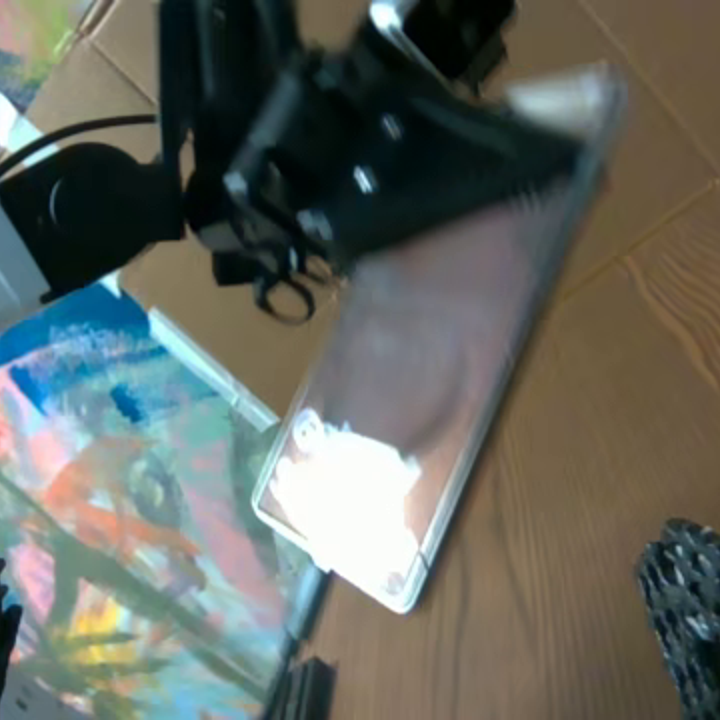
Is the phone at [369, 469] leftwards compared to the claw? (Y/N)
N

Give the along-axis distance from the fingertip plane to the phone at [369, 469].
approximately 9 centimetres

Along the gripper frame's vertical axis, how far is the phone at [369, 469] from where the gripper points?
4 centimetres down

